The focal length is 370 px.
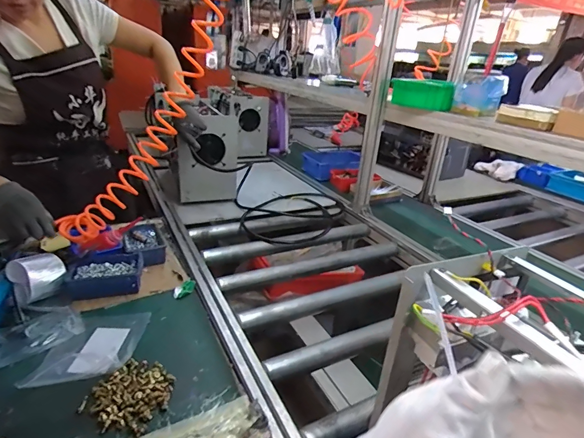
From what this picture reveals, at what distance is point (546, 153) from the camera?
79.1cm

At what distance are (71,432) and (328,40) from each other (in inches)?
88.74

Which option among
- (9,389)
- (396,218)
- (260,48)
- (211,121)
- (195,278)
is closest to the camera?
(9,389)

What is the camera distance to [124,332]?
686 mm

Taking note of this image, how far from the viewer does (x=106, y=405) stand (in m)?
0.54

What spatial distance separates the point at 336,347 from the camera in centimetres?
73.5

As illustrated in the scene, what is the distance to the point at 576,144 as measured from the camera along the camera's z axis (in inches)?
29.53

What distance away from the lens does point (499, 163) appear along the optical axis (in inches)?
76.77

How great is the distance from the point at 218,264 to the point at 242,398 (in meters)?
0.56

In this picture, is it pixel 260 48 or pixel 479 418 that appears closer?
pixel 479 418

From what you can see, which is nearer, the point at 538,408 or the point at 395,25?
the point at 538,408

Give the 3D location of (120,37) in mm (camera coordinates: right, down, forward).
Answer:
(-643, -684, 1371)

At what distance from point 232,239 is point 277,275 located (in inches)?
11.57

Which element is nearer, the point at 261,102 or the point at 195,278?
the point at 195,278

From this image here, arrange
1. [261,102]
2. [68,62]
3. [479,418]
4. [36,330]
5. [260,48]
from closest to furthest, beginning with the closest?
[479,418]
[36,330]
[68,62]
[261,102]
[260,48]

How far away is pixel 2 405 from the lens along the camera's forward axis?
0.54 meters

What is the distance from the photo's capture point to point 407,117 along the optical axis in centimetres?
115.1

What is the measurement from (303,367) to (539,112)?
0.76 metres

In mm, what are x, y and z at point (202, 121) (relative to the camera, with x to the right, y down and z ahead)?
(-289, -313, 1174)

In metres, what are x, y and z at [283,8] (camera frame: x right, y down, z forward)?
(-0.056, -1.433, 2.485)

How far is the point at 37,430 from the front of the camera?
51.5 centimetres

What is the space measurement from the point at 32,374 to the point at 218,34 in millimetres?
2148

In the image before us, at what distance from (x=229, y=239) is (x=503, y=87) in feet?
2.99
